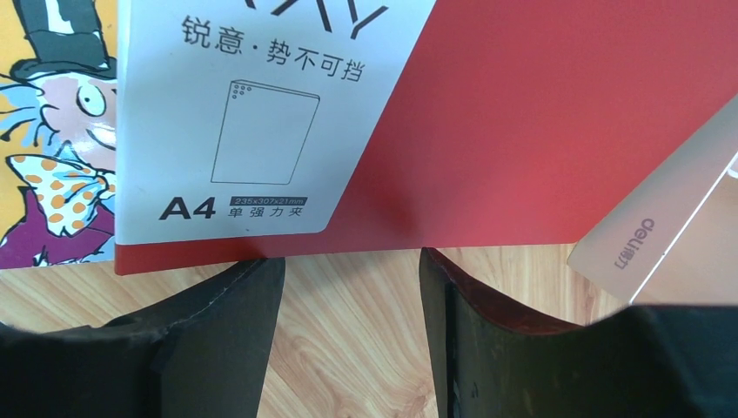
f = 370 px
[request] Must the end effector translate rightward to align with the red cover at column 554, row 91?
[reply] Yes
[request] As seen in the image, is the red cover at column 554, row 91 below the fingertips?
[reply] No.
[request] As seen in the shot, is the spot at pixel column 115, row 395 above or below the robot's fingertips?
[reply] In the shot, the spot at pixel column 115, row 395 is below the robot's fingertips.
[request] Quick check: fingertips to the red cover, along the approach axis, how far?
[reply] Around 0.024 meters forward.
